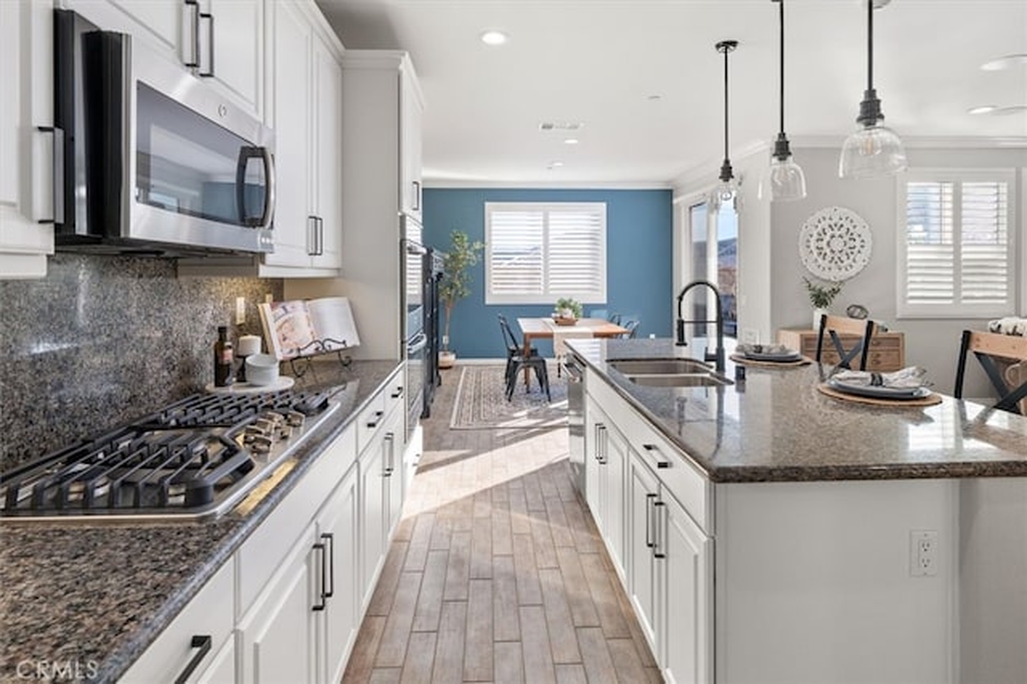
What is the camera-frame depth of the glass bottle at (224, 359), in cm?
240.6
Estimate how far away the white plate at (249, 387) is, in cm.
233.6
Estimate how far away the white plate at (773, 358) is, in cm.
300.6
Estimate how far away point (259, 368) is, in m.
2.38
